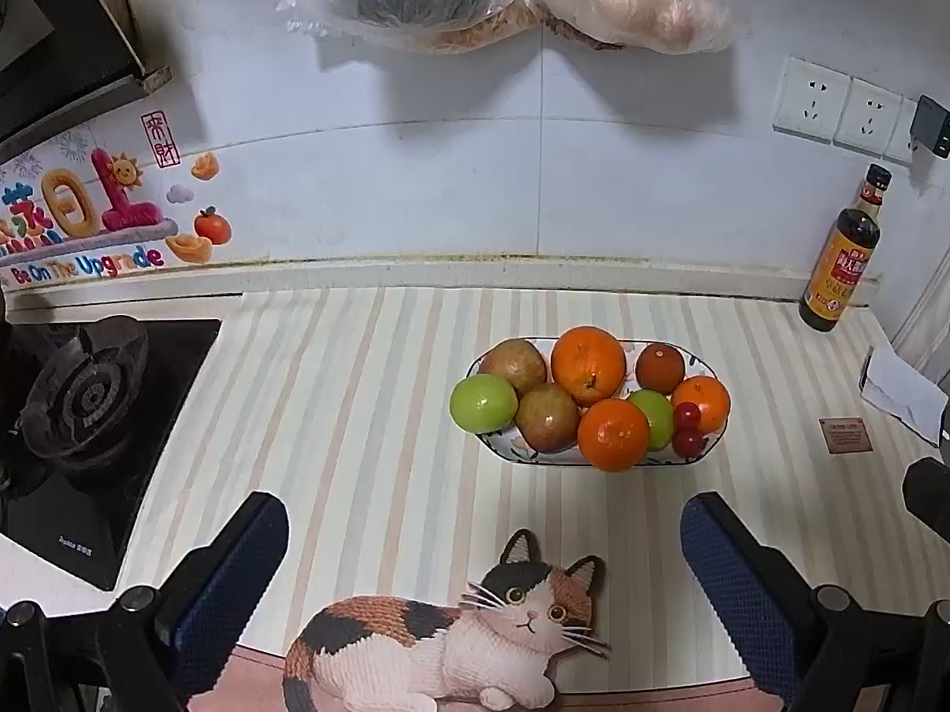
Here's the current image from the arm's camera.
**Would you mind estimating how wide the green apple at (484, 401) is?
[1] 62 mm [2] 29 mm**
1

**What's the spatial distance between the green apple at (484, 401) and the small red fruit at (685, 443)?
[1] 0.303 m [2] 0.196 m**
2

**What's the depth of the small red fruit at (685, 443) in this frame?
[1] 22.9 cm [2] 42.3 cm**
2

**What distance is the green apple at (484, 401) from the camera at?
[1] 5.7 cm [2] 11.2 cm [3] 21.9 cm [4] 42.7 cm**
4

